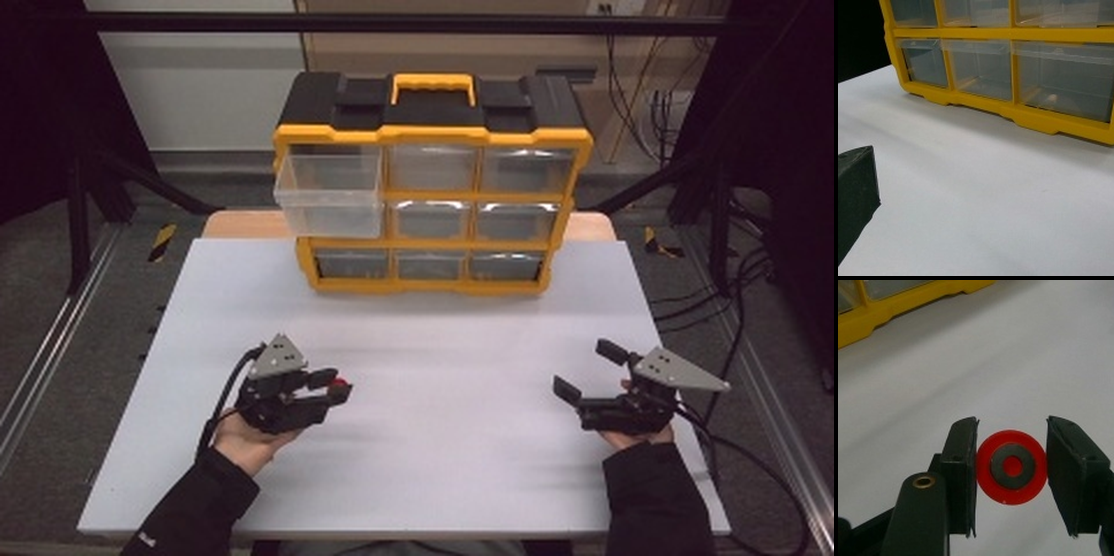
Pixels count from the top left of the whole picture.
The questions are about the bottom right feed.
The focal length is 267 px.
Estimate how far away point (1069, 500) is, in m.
0.080
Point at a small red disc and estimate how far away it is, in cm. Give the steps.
Location: (1012, 467)
Opposite edges: (1011, 430), (1011, 505)
Apparent size = 505 - 430 = 75 px
Real size: about 2.5 cm
Depth = focal length * real size / apparent size = 267 * 2.5 / 75 = 8.9 cm
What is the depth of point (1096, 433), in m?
0.234
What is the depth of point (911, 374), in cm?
25.2
